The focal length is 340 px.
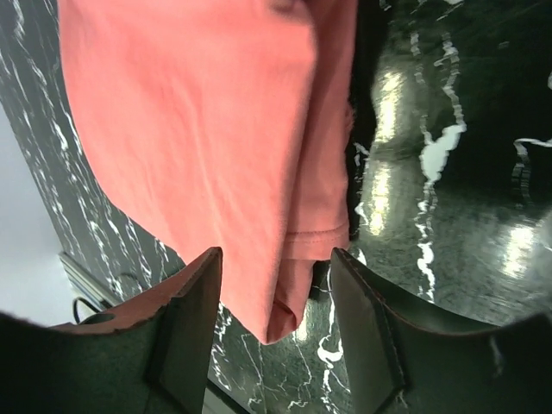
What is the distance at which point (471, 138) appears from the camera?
14.0 centimetres

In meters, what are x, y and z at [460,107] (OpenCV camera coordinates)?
(0.074, -0.043, 0.138)

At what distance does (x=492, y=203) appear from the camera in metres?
0.145

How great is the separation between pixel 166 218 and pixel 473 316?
216 mm

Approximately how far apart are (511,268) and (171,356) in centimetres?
14.8

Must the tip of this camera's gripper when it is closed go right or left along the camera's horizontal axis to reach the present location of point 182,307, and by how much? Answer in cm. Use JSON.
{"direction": "left", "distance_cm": 2.4}

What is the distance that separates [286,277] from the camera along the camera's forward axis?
21.7 cm

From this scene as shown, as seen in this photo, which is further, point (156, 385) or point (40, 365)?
point (156, 385)

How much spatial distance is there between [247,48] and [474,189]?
122 mm

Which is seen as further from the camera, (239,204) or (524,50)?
(239,204)

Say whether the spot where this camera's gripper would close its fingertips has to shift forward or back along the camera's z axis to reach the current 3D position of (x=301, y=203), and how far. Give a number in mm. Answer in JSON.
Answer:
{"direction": "forward", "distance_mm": 36}

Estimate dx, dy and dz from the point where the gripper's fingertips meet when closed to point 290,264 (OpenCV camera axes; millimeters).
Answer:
(8, 14, 63)

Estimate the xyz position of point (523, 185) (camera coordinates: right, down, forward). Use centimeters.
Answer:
(9.8, -1.0, 13.4)

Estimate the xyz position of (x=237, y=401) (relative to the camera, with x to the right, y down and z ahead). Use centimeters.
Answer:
(-5.4, 24.5, 43.0)

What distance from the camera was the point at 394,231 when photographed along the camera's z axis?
7.14 inches

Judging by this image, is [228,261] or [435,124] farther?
[228,261]

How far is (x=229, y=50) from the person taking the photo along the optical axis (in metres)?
0.169

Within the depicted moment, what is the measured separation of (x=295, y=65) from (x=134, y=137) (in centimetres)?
16.6

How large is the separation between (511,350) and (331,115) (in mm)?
137

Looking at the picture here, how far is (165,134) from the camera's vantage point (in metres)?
0.231

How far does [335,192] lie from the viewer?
0.594 ft

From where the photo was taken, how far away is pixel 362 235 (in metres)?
0.196

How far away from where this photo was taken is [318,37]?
147 millimetres

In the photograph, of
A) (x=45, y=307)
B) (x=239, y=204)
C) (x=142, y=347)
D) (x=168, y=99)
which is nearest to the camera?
(x=142, y=347)

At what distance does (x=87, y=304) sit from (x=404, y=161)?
28.34 inches

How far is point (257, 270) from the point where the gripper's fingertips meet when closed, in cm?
5.7

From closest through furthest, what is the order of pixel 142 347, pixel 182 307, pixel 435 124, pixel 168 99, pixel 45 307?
pixel 142 347 → pixel 182 307 → pixel 435 124 → pixel 168 99 → pixel 45 307
